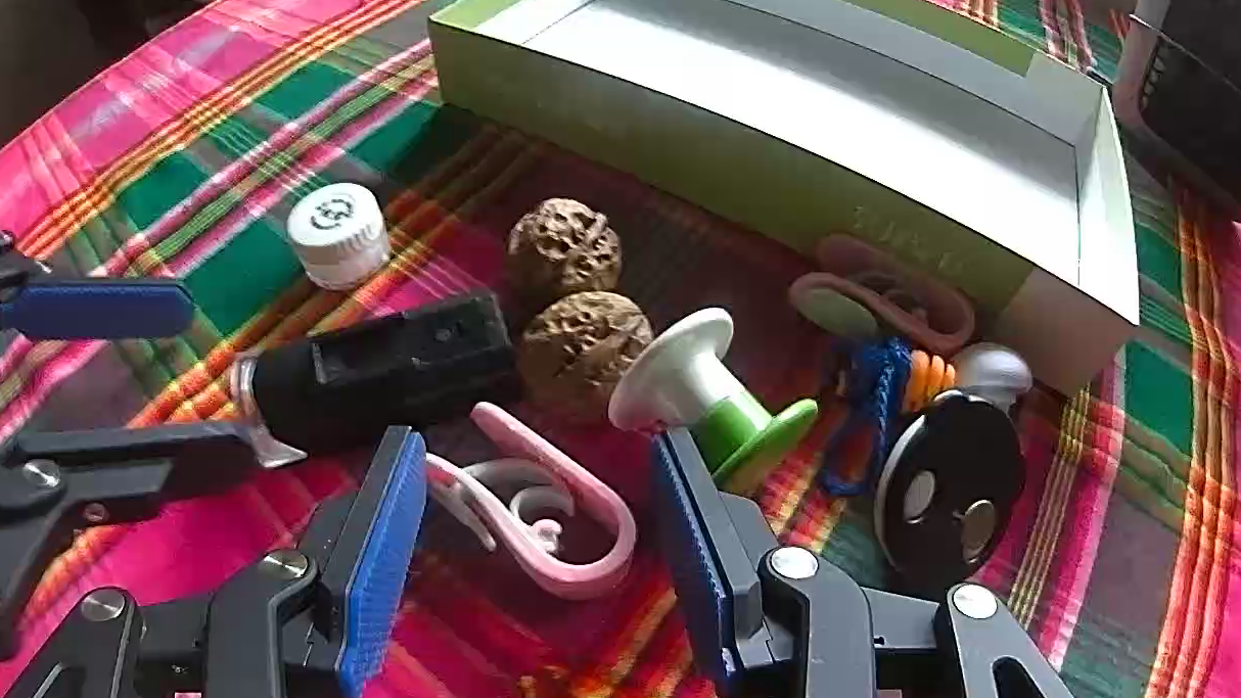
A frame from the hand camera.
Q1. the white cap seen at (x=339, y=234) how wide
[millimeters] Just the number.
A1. 26

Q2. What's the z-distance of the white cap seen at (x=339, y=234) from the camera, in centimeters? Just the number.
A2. 16.4

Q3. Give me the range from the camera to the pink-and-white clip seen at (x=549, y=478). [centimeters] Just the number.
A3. 12.3

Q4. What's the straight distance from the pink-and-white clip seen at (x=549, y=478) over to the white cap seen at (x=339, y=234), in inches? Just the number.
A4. 3.4

